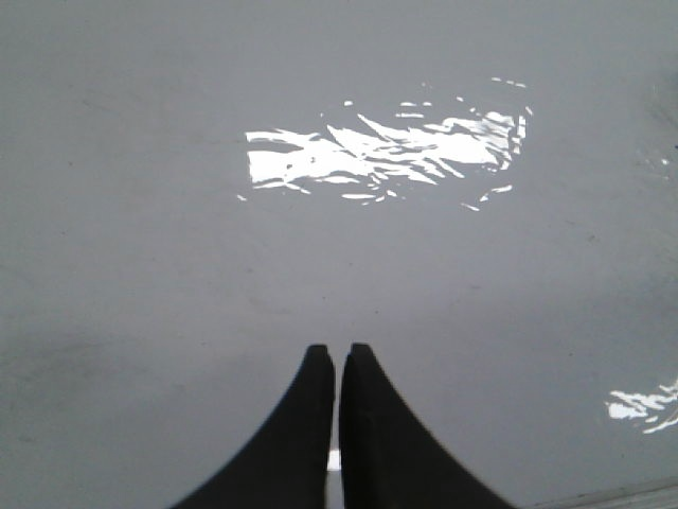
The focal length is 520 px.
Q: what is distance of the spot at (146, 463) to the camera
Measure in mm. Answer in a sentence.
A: From the lens, the spot at (146, 463) is about 180 mm away.
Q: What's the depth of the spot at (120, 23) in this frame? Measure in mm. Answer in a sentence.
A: The spot at (120, 23) is at a depth of 226 mm.
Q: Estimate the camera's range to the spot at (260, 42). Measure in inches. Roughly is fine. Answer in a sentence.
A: Looking through the camera, the spot at (260, 42) is about 9 in away.
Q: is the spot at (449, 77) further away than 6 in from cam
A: Yep
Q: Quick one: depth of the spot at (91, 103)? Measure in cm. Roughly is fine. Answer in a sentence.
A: The spot at (91, 103) sits 21 cm from the camera.
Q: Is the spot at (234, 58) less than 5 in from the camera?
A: Nope
